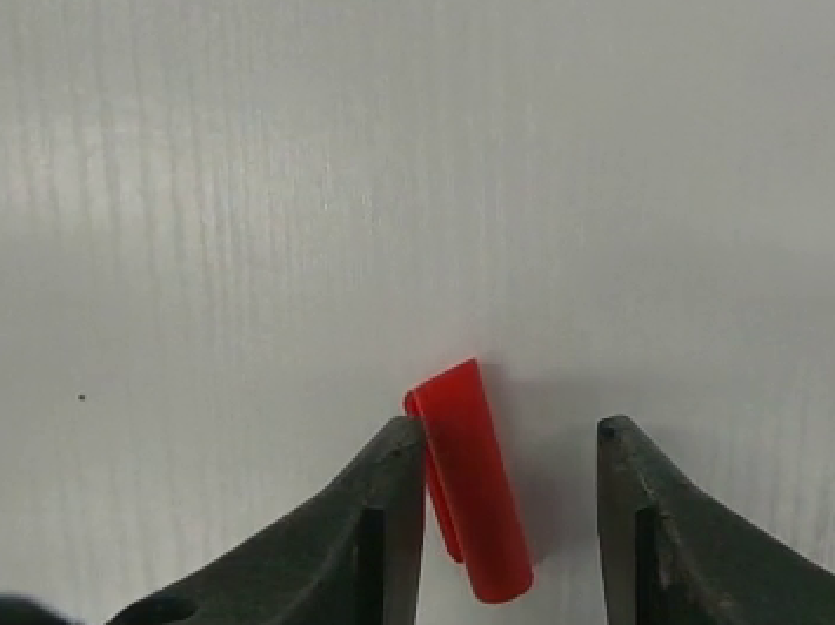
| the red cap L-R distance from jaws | left 0.3 inches |
